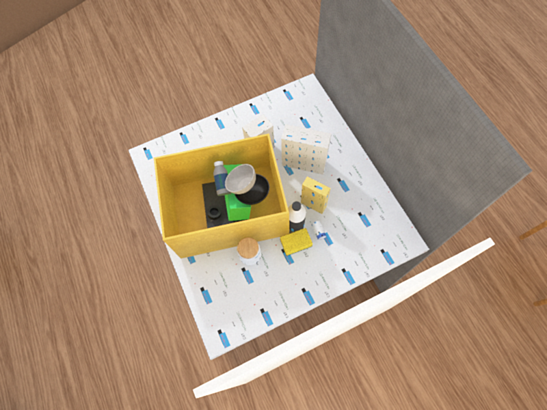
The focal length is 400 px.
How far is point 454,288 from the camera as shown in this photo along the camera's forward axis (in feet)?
7.328

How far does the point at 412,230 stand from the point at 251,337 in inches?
26.92

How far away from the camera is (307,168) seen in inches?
60.44

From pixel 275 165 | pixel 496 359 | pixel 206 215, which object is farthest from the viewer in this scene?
pixel 496 359

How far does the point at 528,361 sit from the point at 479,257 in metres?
0.575

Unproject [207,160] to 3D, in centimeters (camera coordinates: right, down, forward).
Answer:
(-23.6, -15.8, 143.6)

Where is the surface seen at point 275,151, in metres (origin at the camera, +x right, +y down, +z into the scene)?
(0.007, -0.214, 1.596)

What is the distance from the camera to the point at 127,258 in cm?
236.7

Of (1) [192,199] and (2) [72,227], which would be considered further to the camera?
(2) [72,227]

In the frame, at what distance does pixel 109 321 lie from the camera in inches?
87.88

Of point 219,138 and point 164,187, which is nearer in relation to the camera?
point 164,187

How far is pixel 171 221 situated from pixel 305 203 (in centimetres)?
48.7

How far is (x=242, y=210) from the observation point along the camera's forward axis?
1.380 meters

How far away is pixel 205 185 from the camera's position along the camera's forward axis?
152.1 centimetres

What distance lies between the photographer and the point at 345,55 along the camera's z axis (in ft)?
4.646

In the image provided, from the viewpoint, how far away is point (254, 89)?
280.3cm

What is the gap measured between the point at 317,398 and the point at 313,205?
3.781 ft
